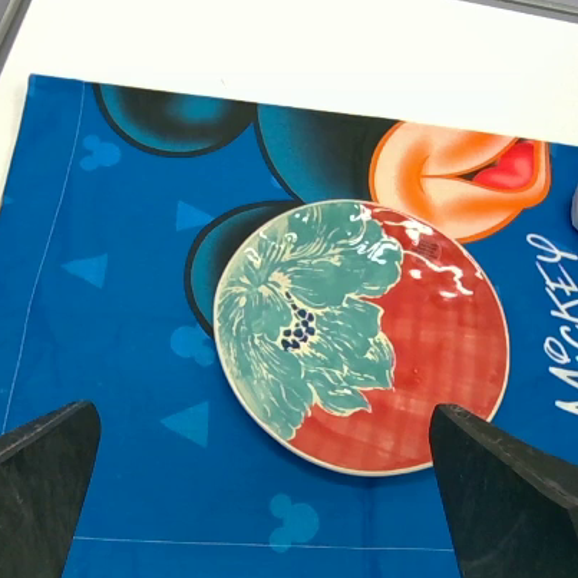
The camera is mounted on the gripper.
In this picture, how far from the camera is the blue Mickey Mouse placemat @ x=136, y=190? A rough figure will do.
45 centimetres.
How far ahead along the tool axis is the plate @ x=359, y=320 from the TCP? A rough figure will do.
20 centimetres.
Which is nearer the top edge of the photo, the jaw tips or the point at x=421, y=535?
The jaw tips.
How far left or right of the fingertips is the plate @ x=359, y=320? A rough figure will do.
Right by 6 centimetres.
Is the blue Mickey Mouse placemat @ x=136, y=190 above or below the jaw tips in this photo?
Above.
